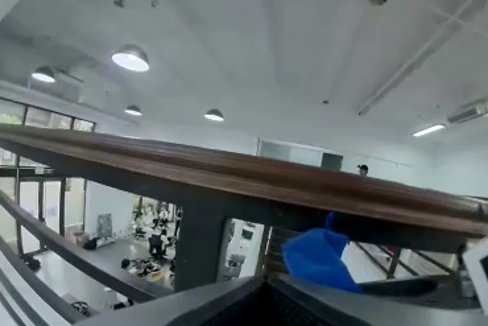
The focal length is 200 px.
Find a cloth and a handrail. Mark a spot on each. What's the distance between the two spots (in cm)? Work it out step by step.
Cloth: at (318, 258), depth ~ 20.2 cm
Handrail: at (234, 174), depth ~ 22.8 cm
Gap in the image plane ~ 13.0 cm
Depth gap = 22.8 - 20.2 = 2.6 cm
Distance = sqrt(gap in the image plane**2 + depth gap**2) = sqrt(13.0**2 + 2.6**2) = 13.3 cm
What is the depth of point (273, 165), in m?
0.222
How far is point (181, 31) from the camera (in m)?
3.347
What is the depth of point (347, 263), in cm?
263.7
